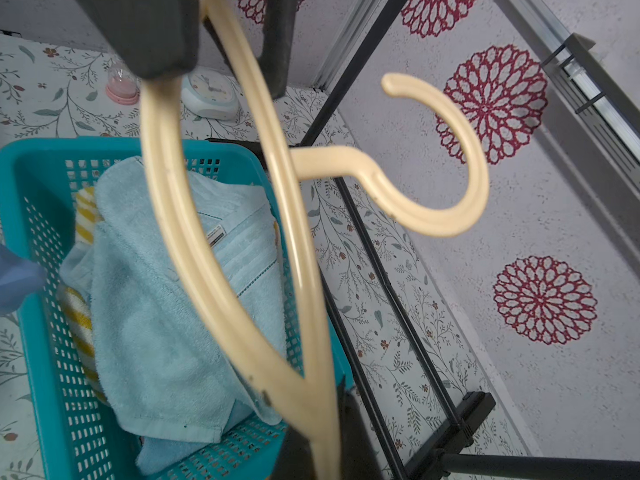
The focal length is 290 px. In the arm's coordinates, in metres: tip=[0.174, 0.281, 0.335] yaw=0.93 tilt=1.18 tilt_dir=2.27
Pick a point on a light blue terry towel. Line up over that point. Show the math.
Light blue terry towel: pixel (172, 383)
Where the gripper would land: (187, 461)
Gap right in the picture ≈ -0.036 m
Gap up in the picture ≈ 0.055 m
Picture right, in the arm's axes = (cos(yaw), sin(yaw)) = (cos(0.93), sin(0.93)) = (0.598, 0.802)
Picture up, in the arm's axes = (-sin(yaw), cos(yaw)) = (-0.802, 0.598)
Move = gap right * picture right + gap up * picture up = -0.036 * (0.598, 0.802) + 0.055 * (-0.802, 0.598) = (-0.066, 0.004) m
Target = tip + move = (0.174, 0.281) + (-0.066, 0.004) = (0.108, 0.285) m
Length of the move = sqrt((-0.066)^2 + 0.004^2) = 0.066 m
Lined up to begin with (within 0.02 m)? 0.066 >= 0.02, so no
